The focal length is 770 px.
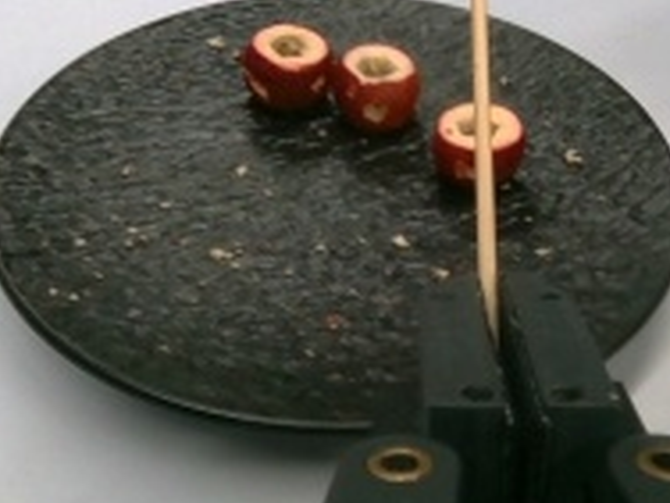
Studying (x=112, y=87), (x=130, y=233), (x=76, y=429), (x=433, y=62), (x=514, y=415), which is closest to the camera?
(x=514, y=415)

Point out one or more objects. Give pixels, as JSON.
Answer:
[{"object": "skewer", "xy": [475, 44]}]

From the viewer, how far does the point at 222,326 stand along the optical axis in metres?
0.201

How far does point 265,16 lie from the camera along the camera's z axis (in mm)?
307

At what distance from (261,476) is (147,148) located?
0.119 meters

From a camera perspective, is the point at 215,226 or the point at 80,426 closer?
the point at 80,426

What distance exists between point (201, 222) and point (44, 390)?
0.064 meters

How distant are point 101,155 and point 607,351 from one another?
0.534 ft

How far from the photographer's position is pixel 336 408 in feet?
0.572

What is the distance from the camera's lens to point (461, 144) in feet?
0.781

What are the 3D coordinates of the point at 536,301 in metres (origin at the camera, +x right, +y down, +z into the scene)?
(0.027, 0.007, 0.100)

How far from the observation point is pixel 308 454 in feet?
0.621

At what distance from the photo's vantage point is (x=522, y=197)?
245 millimetres

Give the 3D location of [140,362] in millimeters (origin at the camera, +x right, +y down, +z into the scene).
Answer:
(-45, 26, 184)

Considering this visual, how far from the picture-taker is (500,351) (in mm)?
100

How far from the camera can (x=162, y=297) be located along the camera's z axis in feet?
0.681

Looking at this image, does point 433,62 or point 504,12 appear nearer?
point 433,62

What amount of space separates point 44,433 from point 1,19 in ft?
0.705
